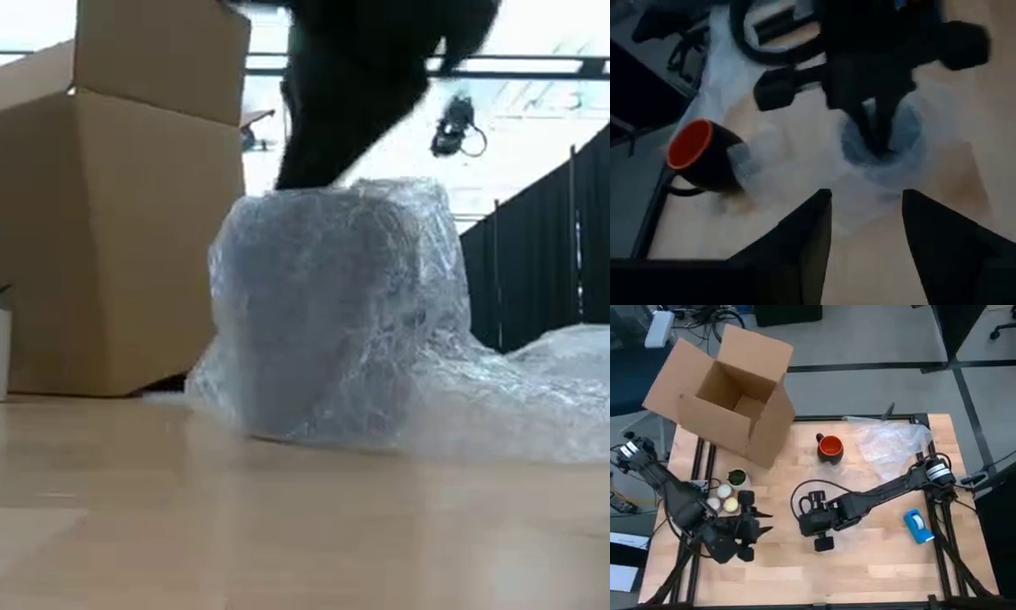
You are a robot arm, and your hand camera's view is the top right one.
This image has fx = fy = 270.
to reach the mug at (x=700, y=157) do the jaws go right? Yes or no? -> No
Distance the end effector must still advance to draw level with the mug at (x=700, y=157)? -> Approx. 26.6 centimeters
